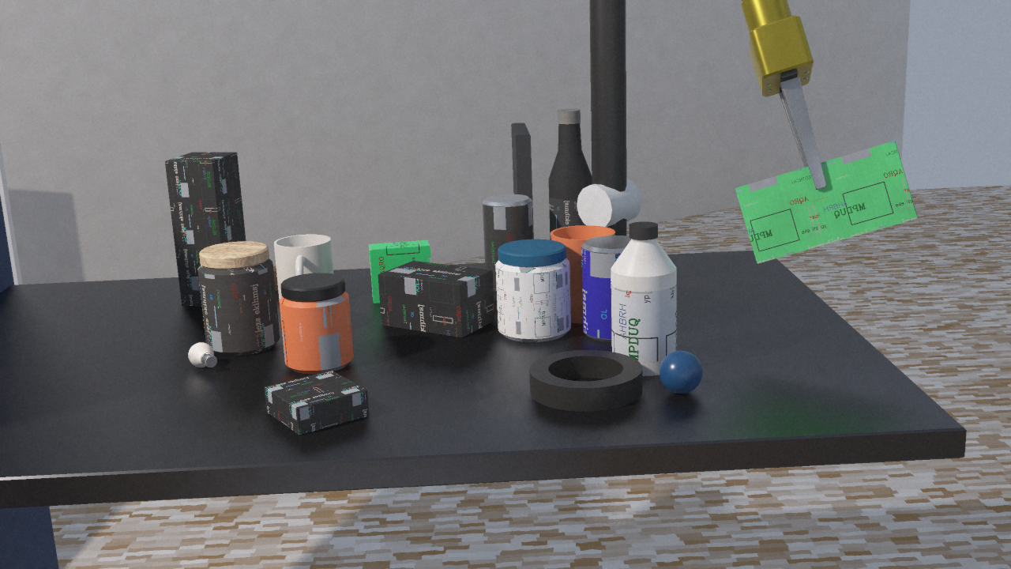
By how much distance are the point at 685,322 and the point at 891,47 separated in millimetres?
5409

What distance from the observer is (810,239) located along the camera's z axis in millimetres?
1268

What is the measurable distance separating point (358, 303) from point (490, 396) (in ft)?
1.300

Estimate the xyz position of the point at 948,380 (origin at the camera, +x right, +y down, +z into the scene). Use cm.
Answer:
(130.8, 28.4, 339.3)

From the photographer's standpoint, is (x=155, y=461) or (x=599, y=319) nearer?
(x=155, y=461)

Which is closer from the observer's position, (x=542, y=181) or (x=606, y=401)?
(x=606, y=401)

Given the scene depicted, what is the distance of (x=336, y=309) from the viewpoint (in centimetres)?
123.4

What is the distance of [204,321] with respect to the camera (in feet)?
4.337

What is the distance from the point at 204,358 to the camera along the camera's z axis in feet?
4.124

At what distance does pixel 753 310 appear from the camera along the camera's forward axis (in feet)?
4.626

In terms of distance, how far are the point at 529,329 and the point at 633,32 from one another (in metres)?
4.183

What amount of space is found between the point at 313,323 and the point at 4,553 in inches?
27.75

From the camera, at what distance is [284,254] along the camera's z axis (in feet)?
4.857

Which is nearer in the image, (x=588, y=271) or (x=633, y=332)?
(x=633, y=332)

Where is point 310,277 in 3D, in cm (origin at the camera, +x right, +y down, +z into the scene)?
(-21.5, -0.7, 126.4)

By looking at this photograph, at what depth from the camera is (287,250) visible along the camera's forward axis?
1.477 metres

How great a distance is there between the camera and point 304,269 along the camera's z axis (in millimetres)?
1481
